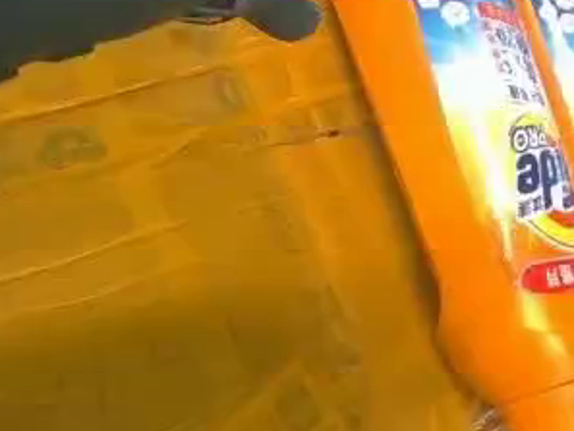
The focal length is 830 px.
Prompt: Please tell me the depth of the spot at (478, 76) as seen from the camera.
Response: 36.2 cm

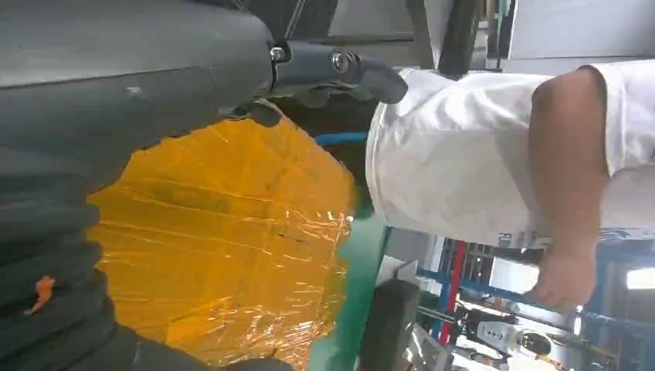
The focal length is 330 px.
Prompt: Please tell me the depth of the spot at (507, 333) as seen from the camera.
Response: 278.8 cm

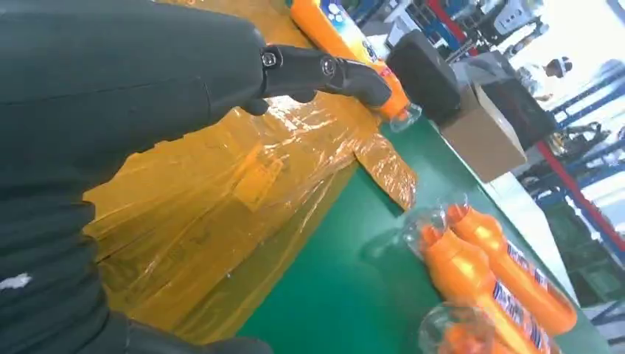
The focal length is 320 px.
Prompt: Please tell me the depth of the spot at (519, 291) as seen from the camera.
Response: 49.2 cm

